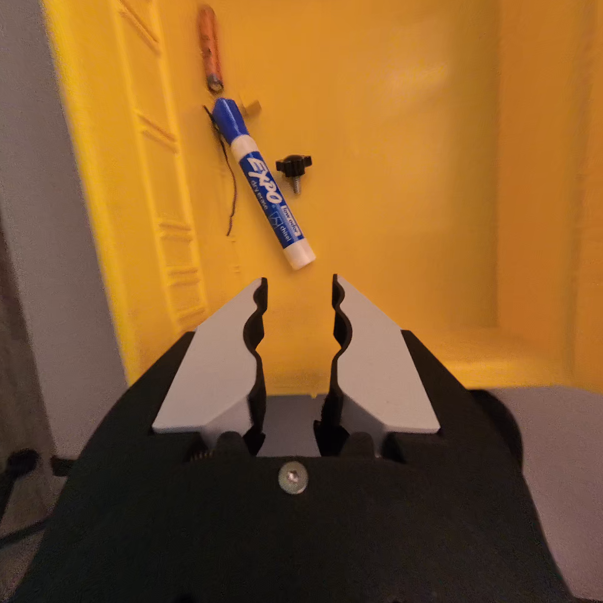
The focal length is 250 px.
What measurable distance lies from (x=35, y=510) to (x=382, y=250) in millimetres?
2086

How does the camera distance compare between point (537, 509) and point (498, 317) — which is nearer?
point (498, 317)

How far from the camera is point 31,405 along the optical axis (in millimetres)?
1183

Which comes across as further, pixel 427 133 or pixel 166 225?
pixel 427 133

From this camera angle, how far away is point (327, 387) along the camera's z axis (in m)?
0.15

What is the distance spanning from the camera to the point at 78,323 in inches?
8.73

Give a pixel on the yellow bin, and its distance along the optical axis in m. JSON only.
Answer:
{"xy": [424, 163], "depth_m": 0.168}

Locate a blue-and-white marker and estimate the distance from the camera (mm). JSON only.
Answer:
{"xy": [266, 186], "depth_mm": 165}

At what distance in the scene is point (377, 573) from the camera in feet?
0.13

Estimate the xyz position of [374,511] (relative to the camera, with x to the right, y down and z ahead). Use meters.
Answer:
(0.013, 0.038, 0.046)

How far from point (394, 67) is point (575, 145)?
0.11m

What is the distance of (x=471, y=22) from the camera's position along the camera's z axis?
15.3 centimetres

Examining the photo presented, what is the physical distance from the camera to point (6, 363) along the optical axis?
1.16 m

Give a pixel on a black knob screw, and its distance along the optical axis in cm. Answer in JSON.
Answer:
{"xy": [293, 166], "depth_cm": 16.1}

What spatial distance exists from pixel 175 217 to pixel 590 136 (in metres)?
0.20

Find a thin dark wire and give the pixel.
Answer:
(235, 190)

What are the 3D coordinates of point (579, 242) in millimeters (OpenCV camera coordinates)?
(133, -28, 121)

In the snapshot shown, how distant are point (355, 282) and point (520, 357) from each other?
104 millimetres

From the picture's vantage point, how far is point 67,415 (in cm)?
24.1

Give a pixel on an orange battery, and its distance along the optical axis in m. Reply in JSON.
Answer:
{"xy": [210, 49], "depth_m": 0.162}

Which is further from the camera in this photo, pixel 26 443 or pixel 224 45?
pixel 26 443

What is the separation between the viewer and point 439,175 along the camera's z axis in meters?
0.17
